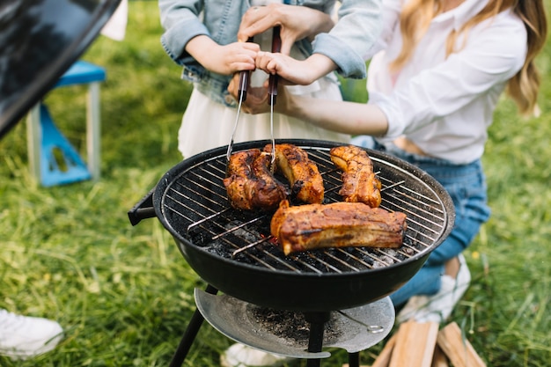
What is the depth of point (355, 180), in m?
1.979
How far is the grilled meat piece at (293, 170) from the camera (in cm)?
195.0
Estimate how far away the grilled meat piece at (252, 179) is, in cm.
183.6
